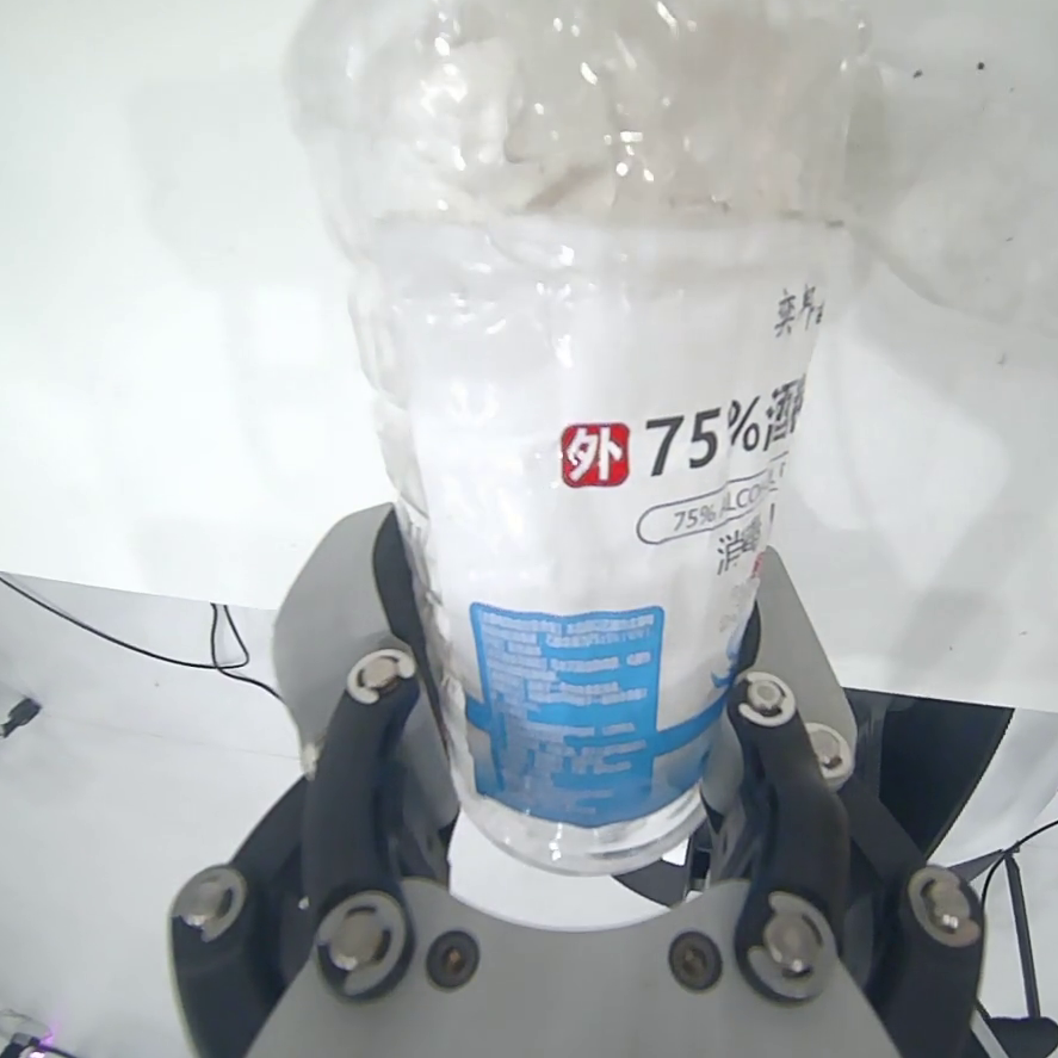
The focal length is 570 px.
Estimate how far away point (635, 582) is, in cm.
7.5
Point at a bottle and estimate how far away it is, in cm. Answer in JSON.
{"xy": [577, 147], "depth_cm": 5.4}
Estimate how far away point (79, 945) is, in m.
1.840
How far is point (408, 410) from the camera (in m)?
0.073
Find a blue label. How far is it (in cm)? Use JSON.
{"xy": [567, 711], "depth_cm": 8.5}
